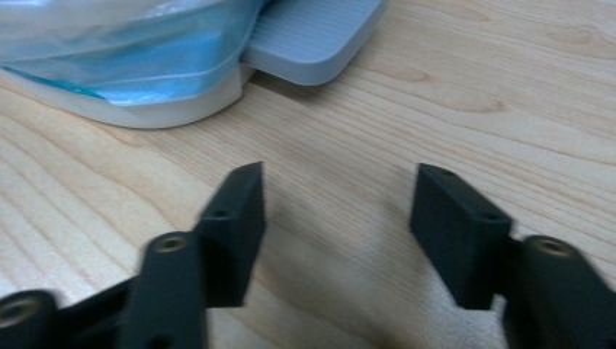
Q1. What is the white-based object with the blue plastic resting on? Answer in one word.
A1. Table

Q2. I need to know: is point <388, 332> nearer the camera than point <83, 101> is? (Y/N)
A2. Y

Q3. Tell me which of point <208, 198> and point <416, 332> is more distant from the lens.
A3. Point <208, 198>

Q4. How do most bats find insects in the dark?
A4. They make high-pitched calls and listen for the echoes.

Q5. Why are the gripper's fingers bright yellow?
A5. They're black, not yellow.

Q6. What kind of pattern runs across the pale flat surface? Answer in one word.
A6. Woodgrain

